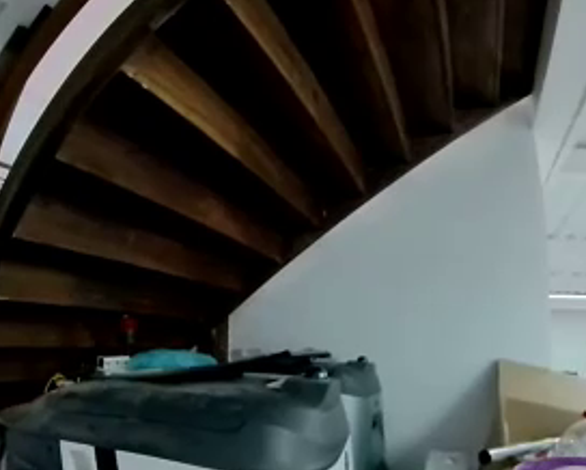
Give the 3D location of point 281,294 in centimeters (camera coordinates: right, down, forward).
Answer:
(-6.8, 31.0, 176.0)

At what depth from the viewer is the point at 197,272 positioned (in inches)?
59.94

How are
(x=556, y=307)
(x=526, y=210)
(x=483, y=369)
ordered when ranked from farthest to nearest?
1. (x=556, y=307)
2. (x=526, y=210)
3. (x=483, y=369)

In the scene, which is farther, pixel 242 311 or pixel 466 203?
pixel 242 311

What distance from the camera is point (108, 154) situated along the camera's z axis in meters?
0.969

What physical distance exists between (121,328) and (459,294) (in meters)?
1.506

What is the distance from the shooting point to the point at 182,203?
120.9 centimetres

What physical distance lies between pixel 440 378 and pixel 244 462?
1284mm

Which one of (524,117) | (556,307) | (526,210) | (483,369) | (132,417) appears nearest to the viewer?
(132,417)

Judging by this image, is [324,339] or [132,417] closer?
[132,417]

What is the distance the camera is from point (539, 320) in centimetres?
121.2

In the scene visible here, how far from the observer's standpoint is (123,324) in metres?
1.303

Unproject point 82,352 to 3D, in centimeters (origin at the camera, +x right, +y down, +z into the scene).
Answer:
(-102.8, 47.5, 143.1)

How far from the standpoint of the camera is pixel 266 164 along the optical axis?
129.6cm

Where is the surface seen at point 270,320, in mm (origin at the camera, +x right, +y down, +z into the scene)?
(-132, 449, 1750)

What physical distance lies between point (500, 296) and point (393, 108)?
956 mm

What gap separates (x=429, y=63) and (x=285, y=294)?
4.096 ft

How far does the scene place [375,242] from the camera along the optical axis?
1.618m

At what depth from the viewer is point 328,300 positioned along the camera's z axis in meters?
1.638

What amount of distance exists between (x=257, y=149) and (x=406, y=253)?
0.823 m

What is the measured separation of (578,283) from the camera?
11.515ft

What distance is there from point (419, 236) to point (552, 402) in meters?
0.990

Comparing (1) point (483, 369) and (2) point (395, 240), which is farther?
(2) point (395, 240)
